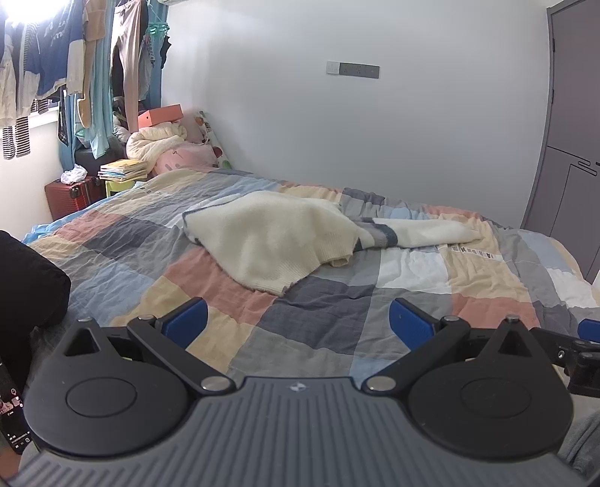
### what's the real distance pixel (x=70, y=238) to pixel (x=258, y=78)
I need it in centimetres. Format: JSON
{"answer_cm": 168.8}

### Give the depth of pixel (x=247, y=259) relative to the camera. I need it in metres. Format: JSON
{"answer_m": 0.551}

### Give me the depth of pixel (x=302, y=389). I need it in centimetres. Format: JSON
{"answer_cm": 5.9}

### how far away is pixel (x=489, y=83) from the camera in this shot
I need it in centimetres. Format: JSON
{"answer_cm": 131.1}

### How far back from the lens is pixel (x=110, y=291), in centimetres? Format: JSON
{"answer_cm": 45.2}

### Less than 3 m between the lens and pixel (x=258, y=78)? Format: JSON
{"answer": true}

